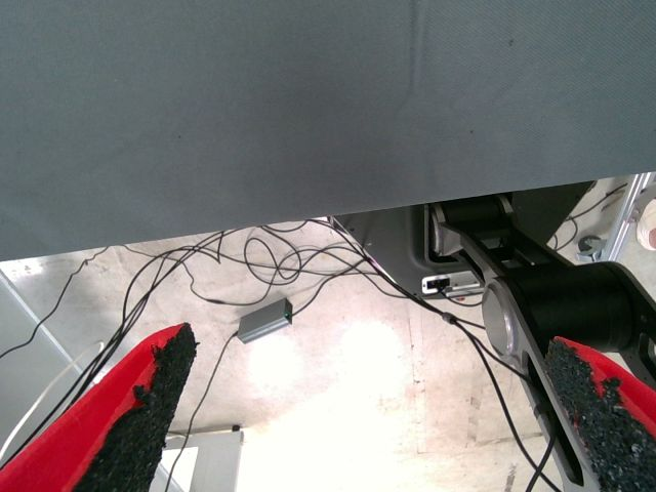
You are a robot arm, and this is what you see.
What's the real length of the small grey box located at (270, 318), longest dimension?
A: 0.11m
B: 0.21m
B
Give the depth of the small grey box located at (270, 318) relative to the camera.
A: 1.39m
B: 2.09m
A
